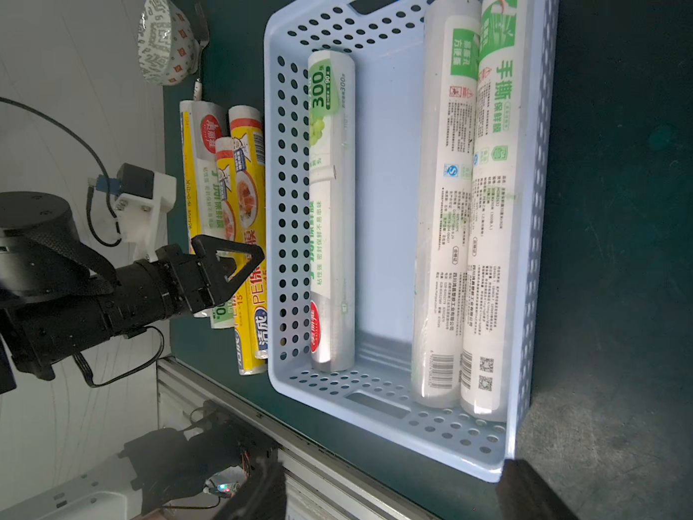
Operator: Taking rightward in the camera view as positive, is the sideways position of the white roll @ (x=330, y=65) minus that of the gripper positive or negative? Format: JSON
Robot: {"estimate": "negative"}
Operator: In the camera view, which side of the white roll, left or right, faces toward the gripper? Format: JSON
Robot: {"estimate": "right"}
